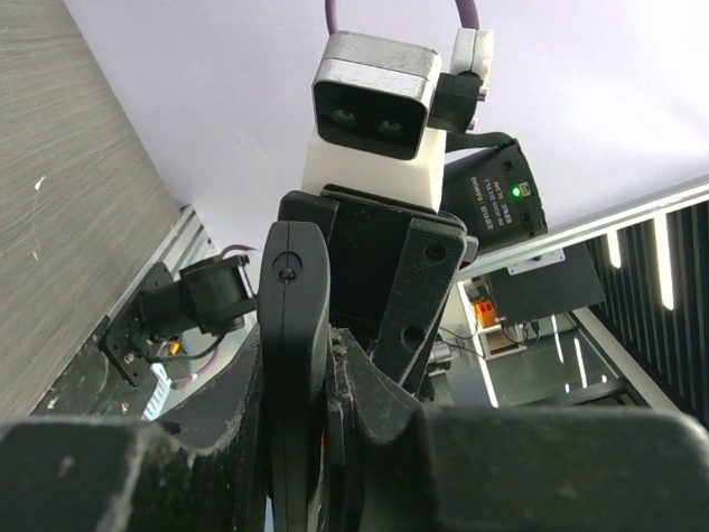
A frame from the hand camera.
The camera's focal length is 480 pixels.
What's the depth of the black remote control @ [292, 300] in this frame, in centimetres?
9 centimetres
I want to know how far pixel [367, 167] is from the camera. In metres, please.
0.20 metres
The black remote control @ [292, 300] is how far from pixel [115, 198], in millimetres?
610 millimetres
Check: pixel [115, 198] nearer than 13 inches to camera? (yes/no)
no
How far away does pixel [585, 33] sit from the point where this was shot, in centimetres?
75 centimetres
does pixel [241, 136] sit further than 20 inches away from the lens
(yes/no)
yes
